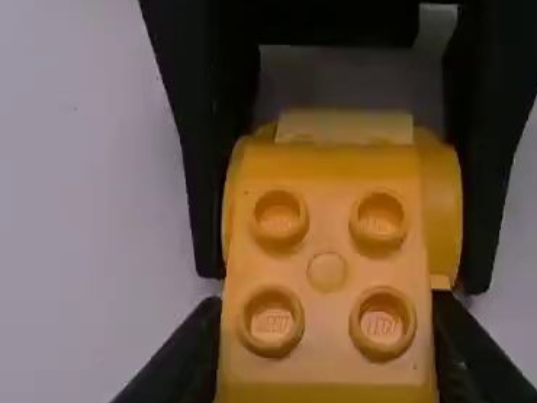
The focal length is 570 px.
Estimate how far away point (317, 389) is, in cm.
7.8
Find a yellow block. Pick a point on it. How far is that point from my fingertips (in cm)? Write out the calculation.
Where the fingertips would meet: pixel (328, 325), depth ≈ 9.5 cm
Yellow block: pixel (344, 205), depth ≈ 9.3 cm
Ahead = object depth − fingertip depth = 9.3 − 9.5 = -0.2 cm
Right of the fingertips ≈ 0.3 cm
Down from the fingertips ≈ -2.1 cm
Distance = √(ahead² + right² + down²) = √((-0.2)² + 0.3² + (-2.1)²) = 2.1 cm
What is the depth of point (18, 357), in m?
0.140
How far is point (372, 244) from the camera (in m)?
0.088
